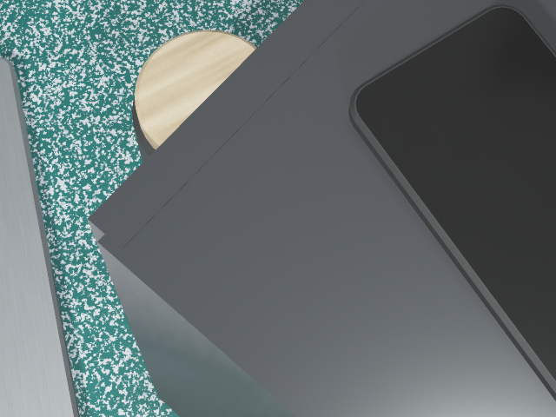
the point at (66, 115) z distance from camera - 28 inches
estimated 3D distance, the point at (66, 115) to the point at (251, 174) - 12 inches
the point at (496, 360) camera distance - 16 inches
the point at (388, 3) depth estimate - 18 inches
measured depth of the point at (251, 174) - 17 inches
the point at (318, 321) camera distance - 17 inches
depth of the point at (251, 79) - 18 inches
camera depth of the point at (274, 338) - 17 inches
